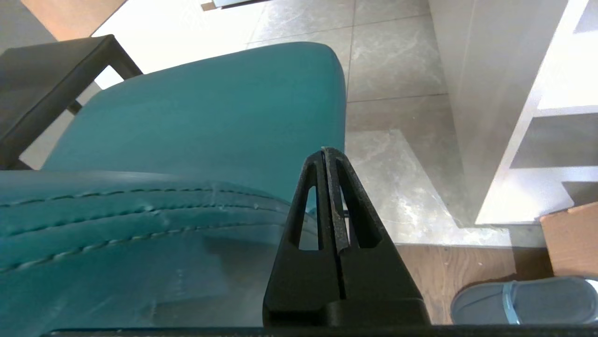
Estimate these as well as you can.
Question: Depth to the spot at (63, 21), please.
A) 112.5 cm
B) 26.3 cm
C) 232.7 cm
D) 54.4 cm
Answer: C

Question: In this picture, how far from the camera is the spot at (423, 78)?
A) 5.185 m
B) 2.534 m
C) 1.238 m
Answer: C

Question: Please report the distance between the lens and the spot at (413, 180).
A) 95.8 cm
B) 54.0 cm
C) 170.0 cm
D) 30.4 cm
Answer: A

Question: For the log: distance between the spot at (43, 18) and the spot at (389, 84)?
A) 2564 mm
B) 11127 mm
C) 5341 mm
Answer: A

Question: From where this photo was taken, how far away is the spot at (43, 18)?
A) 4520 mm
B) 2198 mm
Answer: B

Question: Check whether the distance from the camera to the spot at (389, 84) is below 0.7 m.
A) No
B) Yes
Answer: A

